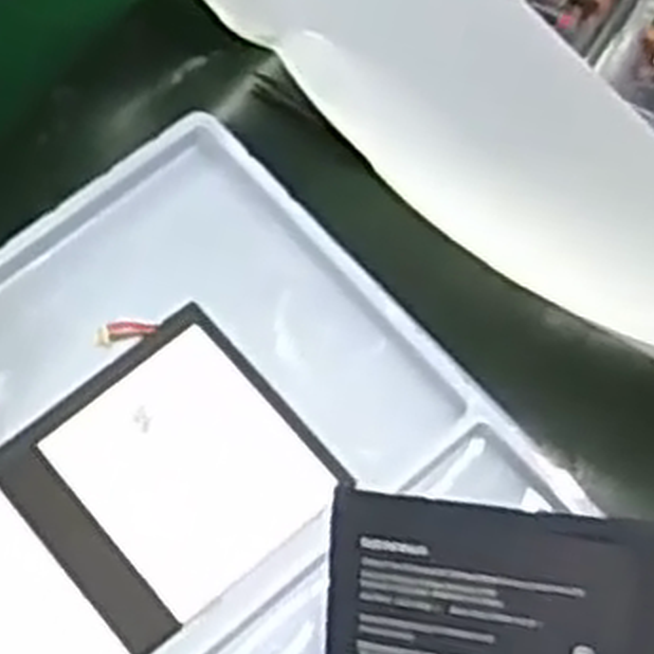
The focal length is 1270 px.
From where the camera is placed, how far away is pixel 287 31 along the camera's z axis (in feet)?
1.38

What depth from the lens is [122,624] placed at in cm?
42.0

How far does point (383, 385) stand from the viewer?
0.46 meters

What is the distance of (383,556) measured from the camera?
352 millimetres

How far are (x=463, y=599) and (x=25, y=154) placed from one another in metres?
0.25

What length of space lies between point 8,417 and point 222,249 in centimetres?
10.1

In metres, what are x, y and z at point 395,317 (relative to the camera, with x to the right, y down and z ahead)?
(0.025, -0.003, 0.467)

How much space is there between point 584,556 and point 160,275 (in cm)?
21.0

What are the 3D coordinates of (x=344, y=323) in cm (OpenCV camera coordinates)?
(0.6, -0.1, 46.9)

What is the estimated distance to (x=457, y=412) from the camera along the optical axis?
44.7cm

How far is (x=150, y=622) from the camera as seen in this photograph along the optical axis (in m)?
0.42

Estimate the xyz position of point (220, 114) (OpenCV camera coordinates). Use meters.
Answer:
(-0.041, -0.082, 0.495)

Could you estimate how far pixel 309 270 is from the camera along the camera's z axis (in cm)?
47.6

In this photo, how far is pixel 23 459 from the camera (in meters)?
0.44

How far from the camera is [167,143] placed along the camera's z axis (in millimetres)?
485
